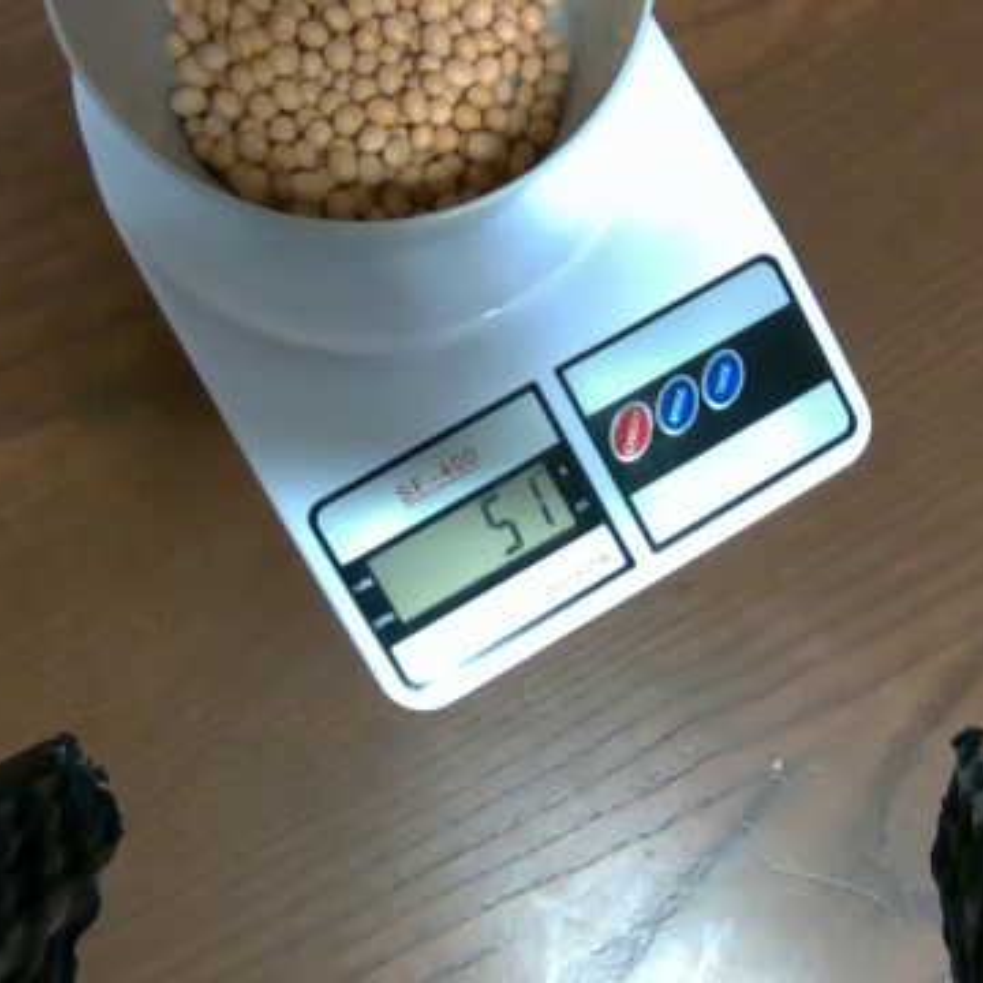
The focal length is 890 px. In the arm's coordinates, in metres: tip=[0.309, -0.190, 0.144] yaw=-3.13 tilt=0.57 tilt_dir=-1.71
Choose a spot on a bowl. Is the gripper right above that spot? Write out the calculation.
Bowl: at (345, 233)
Where the gripper would land: (478, 681)
Gap right in the picture ≈ -0.030 m
Gap up in the picture ≈ 0.095 m
Picture right, in the arm's axes = (cos(yaw), sin(yaw)) = (cos(-3.13), sin(-3.13)) = (-1.000, -0.012)
Picture up, in the arm's axes = (-sin(yaw), cos(yaw)) = (0.012, -1.000)
Move = gap right × picture right + gap up × picture up = -0.030 × (-1.000, -0.012) + 0.095 × (0.012, -1.000) = (0.031, -0.095) m
Goal = tip + move = (0.309, -0.190) + (0.031, -0.095) = (0.340, -0.285) m
Length of the move = √(0.031² + (-0.095)²) = 0.100 m
Lined up (within 0.02 m)? 0.100 ≥ 0.02, so no
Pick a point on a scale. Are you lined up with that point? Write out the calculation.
Scale: at (552, 506)
Where the gripper would land: (478, 681)
Gap right in the picture ≈ 0.019 m
Gap up in the picture ≈ 0.045 m
Picture right, in the arm's axes = (cos(yaw), sin(yaw)) = (cos(-3.13), sin(-3.13)) = (-1.000, -0.012)
Picture up, in the arm's axes = (-sin(yaw), cos(yaw)) = (0.012, -1.000)
Move = gap right × picture right + gap up × picture up = 0.019 × (-1.000, -0.012) + 0.045 × (0.012, -1.000) = (-0.018, -0.045) m
Goal = tip + move = (0.309, -0.190) + (-0.018, -0.045) = (0.291, -0.235) m
Length of the move = √((-0.018)² + (-0.045)²) = 0.048 m
Lined up (within 0.02 m)? 0.048 ≥ 0.02, so no
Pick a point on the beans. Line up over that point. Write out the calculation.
Beans: at (367, 99)
Where the gripper would land: (478, 681)
Gap right in the picture ≈ -0.028 m
Gap up in the picture ≈ 0.132 m
Picture right, in the arm's axes = (cos(yaw), sin(yaw)) = (cos(-3.13), sin(-3.13)) = (-1.000, -0.012)
Picture up, in the arm's axes = (-sin(yaw), cos(yaw)) = (0.012, -1.000)
Move = gap right × picture right + gap up × picture up = -0.028 × (-1.000, -0.012) + 0.132 × (0.012, -1.000) = (0.030, -0.132) m
Goal = tip + move = (0.309, -0.190) + (0.030, -0.132) = (0.339, -0.322) m
Length of the move = √(0.030² + (-0.132)²) = 0.135 m
Lined up before moving (within 0.02 m)? 0.135 ≥ 0.02, so no
